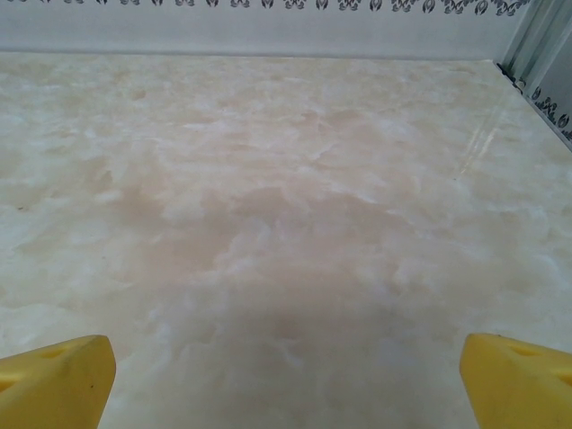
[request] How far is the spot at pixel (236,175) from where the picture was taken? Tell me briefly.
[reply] Maybe 25.8 cm.
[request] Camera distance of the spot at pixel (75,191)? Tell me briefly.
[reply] Roughly 24.1 cm.
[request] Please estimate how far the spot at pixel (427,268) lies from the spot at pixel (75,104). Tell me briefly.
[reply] roughly 31.7 cm
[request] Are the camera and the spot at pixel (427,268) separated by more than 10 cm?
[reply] Yep
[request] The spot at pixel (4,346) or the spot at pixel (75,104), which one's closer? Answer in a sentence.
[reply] The closer one is the spot at pixel (4,346).
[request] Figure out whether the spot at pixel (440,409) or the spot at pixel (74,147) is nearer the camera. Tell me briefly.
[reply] The spot at pixel (440,409).
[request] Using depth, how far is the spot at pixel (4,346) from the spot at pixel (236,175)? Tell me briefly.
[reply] About 16.2 cm.
